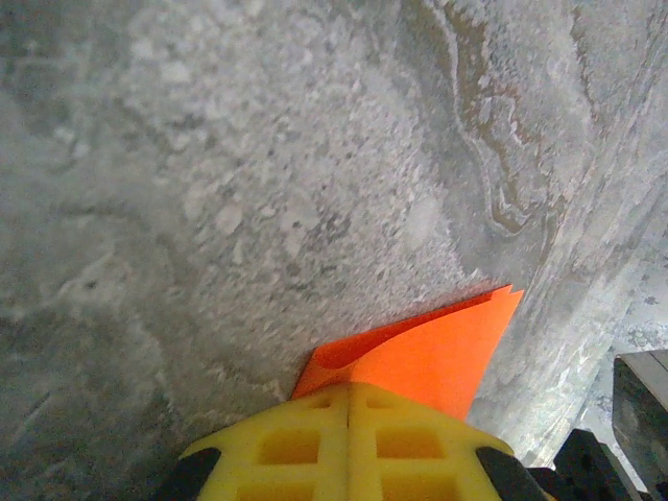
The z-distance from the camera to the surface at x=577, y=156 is 14.7 cm.
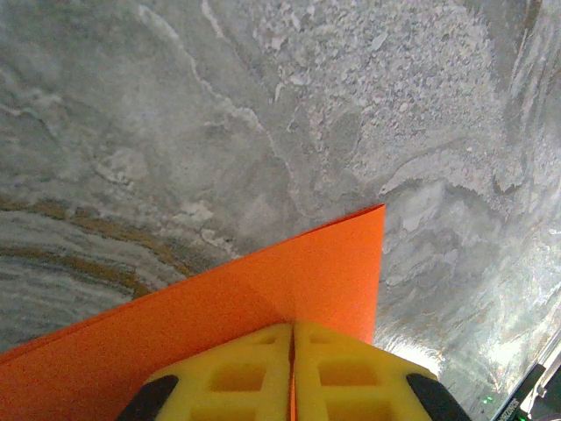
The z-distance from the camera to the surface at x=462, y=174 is 12.8 cm.
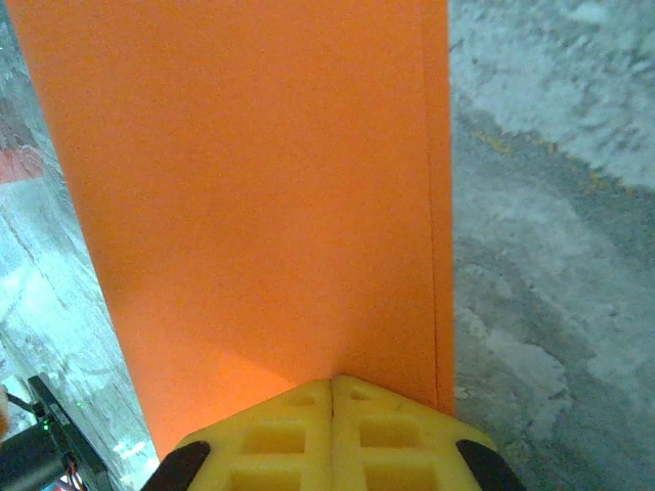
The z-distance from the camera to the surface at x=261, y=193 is 8.6 cm.
